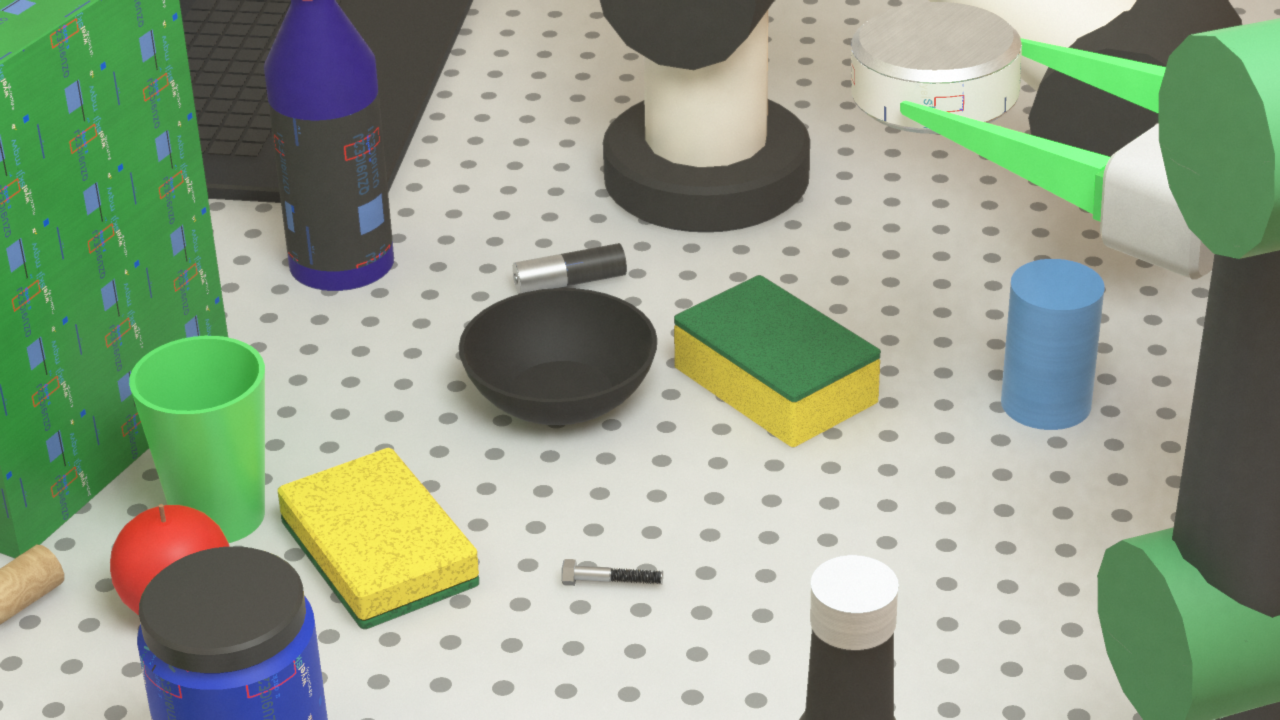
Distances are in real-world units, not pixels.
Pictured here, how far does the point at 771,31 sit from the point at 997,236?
1.052 ft

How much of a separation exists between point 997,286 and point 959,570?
28.0cm

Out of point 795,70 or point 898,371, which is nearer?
point 898,371

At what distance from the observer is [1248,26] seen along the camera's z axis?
0.876 meters

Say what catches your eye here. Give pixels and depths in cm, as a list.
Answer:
- bolt (606, 574): 128.1 cm
- can (935, 63): 117.7 cm

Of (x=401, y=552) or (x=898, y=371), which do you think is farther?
(x=898, y=371)

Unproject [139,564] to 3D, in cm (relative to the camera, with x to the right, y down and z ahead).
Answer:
(-25.8, 10.5, 123.4)

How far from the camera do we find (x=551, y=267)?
4.948 feet

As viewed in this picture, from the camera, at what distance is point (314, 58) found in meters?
1.438

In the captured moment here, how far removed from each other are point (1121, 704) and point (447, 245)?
573 mm

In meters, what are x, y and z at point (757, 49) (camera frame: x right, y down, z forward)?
(0.076, -0.200, 1.542)

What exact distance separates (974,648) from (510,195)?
0.526 m

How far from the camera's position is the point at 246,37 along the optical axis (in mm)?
1784

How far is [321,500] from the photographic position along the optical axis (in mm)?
1311

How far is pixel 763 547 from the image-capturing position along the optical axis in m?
1.310

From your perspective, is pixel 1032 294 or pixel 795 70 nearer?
pixel 1032 294

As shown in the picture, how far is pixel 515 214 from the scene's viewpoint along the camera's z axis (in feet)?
5.236

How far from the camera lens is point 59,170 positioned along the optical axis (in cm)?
125.4
